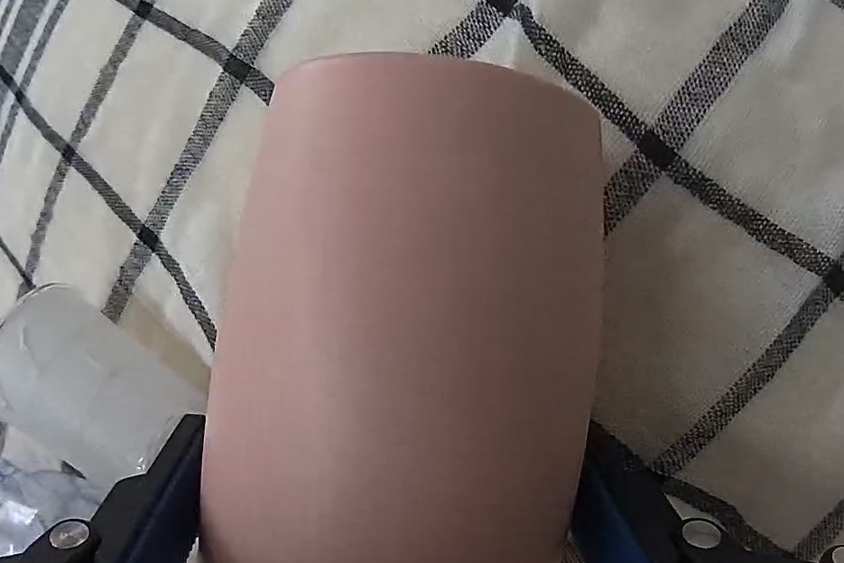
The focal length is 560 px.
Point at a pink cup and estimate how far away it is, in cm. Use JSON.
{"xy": [411, 379], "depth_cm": 7.3}
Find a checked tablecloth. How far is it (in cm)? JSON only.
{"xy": [781, 17], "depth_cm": 9.1}
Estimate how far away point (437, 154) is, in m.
0.073
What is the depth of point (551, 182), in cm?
7.8
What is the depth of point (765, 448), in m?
0.102
